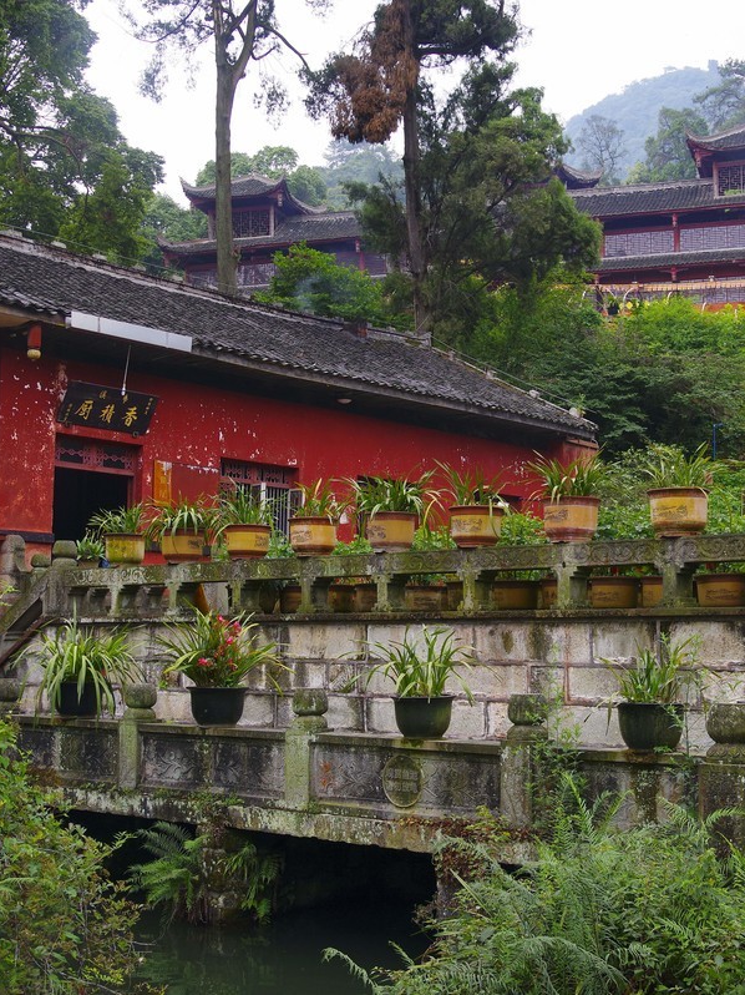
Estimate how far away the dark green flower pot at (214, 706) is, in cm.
808.6
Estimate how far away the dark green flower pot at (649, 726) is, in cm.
619.9
